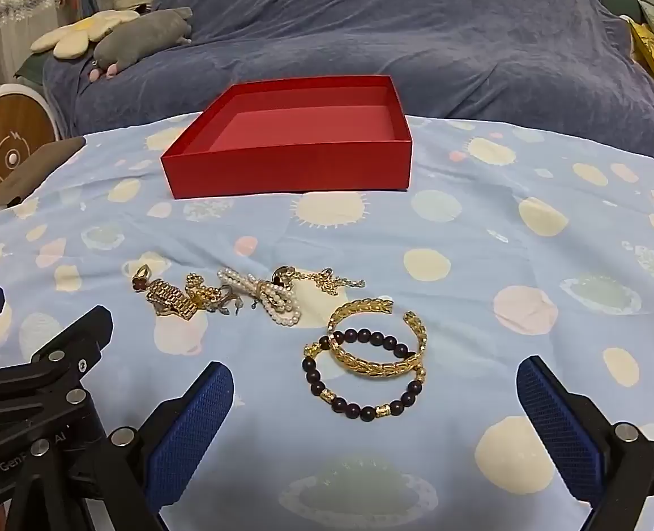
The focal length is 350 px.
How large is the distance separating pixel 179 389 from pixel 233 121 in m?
0.398

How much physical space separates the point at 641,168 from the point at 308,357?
21.26 inches

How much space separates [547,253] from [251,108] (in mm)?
446

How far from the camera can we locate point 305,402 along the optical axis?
0.180 meters

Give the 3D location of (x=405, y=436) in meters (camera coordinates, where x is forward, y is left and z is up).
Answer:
(0.161, -0.038, -0.088)

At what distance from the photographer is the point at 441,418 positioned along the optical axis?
0.166 meters

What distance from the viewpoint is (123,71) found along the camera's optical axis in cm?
93.8

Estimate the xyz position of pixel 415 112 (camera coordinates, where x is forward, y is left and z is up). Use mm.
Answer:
(808, -218, 392)

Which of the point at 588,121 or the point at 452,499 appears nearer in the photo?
the point at 452,499

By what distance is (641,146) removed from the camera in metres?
0.682

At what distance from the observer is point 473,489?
0.442 feet

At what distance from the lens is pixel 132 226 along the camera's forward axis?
0.303 meters

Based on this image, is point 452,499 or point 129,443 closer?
point 129,443

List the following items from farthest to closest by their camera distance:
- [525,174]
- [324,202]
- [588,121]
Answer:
[588,121] > [525,174] > [324,202]

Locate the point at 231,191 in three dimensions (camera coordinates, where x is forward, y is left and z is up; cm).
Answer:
(32.4, 9.3, 7.1)

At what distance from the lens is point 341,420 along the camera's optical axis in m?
0.171

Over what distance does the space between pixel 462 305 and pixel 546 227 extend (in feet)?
0.410

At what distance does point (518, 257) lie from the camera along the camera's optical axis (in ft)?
0.808

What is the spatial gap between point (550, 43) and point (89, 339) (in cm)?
138.0

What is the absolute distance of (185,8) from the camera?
1071 mm

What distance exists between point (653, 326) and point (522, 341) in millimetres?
126

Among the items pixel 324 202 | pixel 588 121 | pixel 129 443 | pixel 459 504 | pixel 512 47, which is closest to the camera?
pixel 129 443

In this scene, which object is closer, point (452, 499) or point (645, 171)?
point (452, 499)
